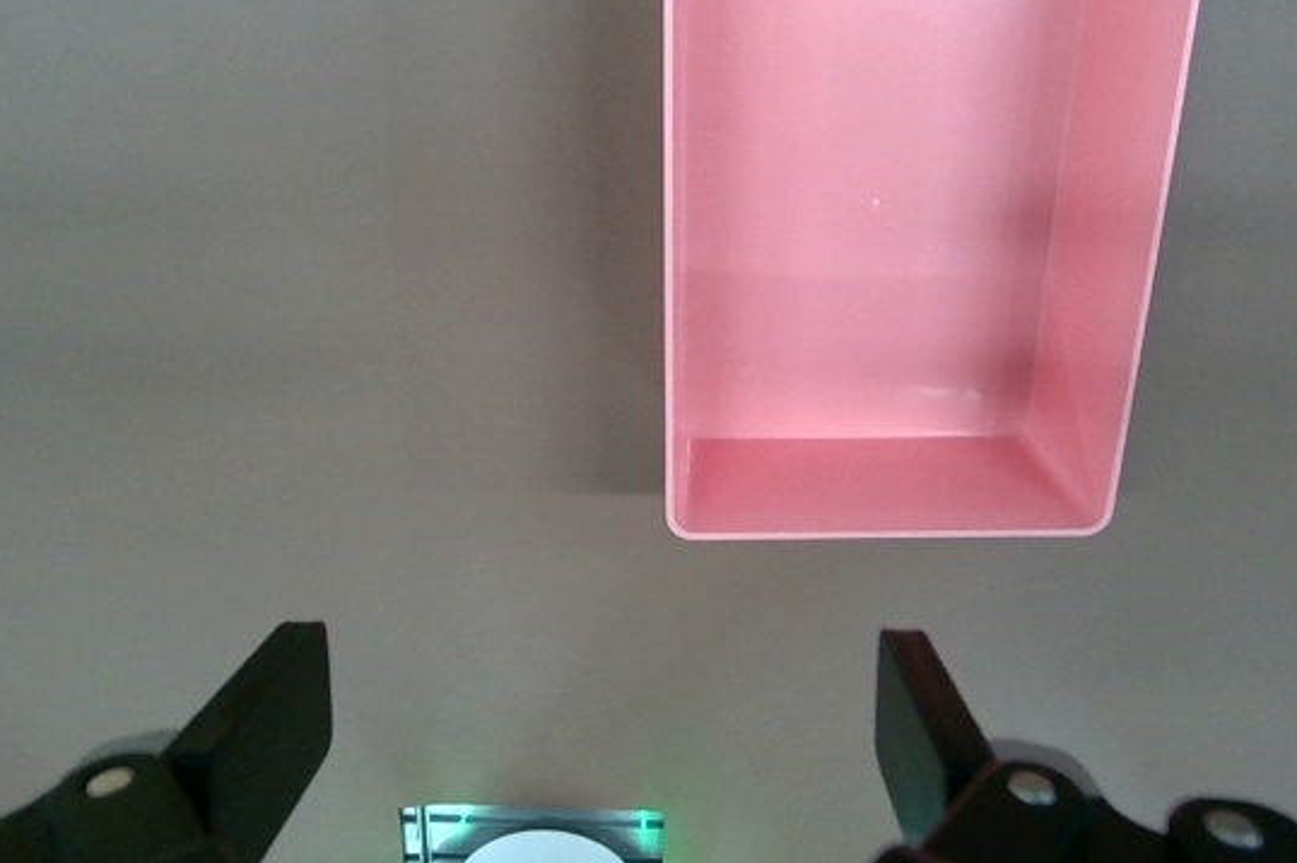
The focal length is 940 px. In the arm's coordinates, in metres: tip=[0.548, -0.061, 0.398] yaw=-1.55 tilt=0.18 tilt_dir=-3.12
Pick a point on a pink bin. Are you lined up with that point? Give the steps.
Pink bin: at (926, 85)
Going straight down, the gripper lands at: (647, 208)
Gap right in the image ≈ 0.156 m
Gap up in the image ≈ 0.068 m
Image right, in the arm's axes = (cos(yaw), sin(yaw)) = (cos(-1.55), sin(-1.55)) = (0.021, -1.000)
Image up, in the arm's axes = (-sin(yaw), cos(yaw)) = (1.000, 0.021)
Move = gap right × image right + gap up × image up = 0.156 × (0.021, -1.000) + 0.068 × (1.000, 0.021) = (0.071, -0.155) m
Goal = tip + move = (0.548, -0.061) + (0.071, -0.155) = (0.619, -0.216) m
Length of the move = √(0.071² + (-0.155)²) = 0.170 m
Lined up (within 0.02 m)? 0.170 ≥ 0.02, so no
